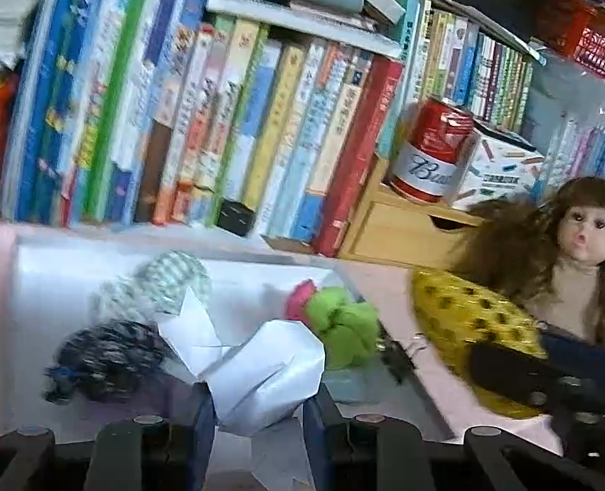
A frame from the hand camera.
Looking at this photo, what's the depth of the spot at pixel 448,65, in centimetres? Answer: 58.0 cm.
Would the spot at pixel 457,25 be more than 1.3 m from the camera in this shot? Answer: No.
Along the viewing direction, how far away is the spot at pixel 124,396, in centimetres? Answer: 26.4 cm.
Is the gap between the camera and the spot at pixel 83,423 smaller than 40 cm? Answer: Yes.
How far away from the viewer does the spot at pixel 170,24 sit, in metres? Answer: 0.431 m.
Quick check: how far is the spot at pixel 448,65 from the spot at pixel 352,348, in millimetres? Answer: 371 mm.
